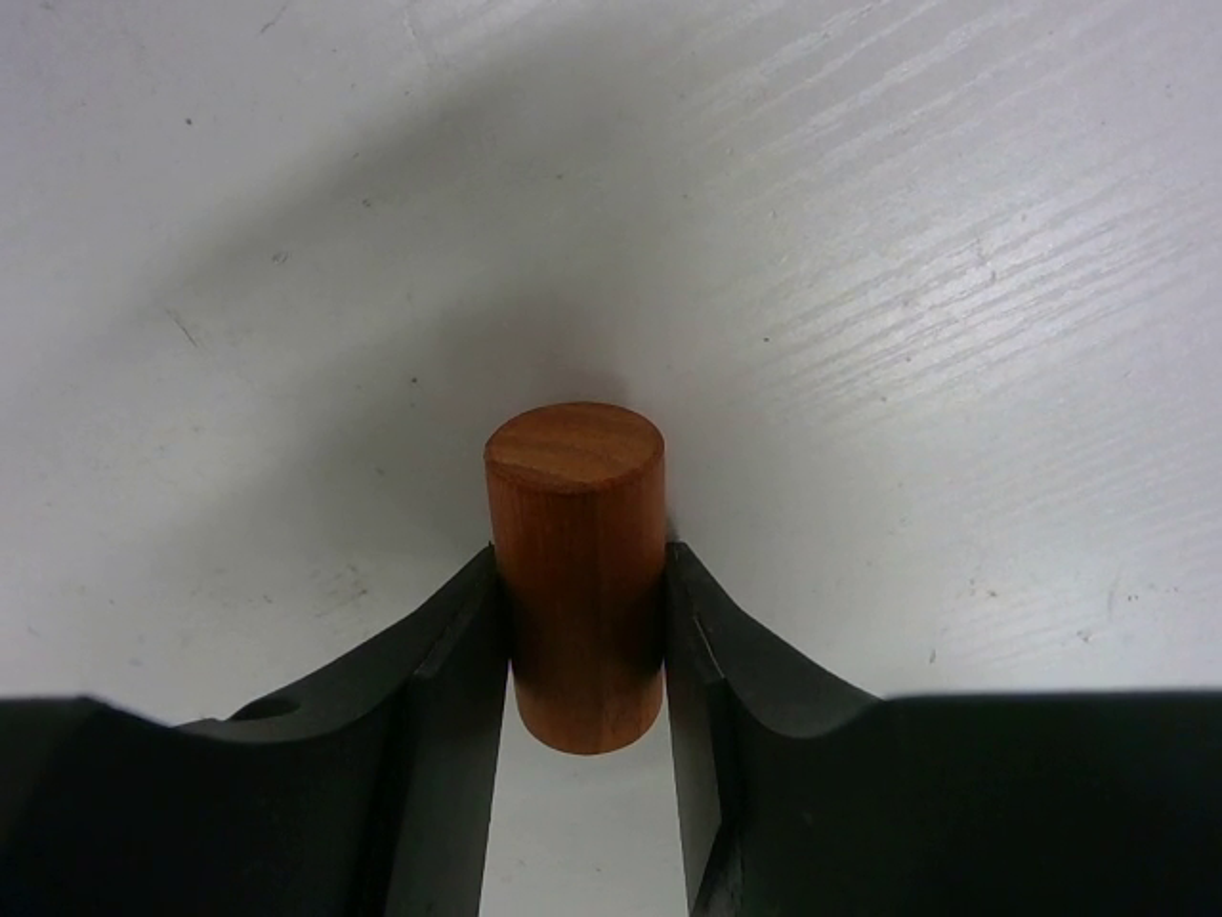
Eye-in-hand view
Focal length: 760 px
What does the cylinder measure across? Something like 27 mm.
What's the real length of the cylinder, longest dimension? 63 mm, roughly.
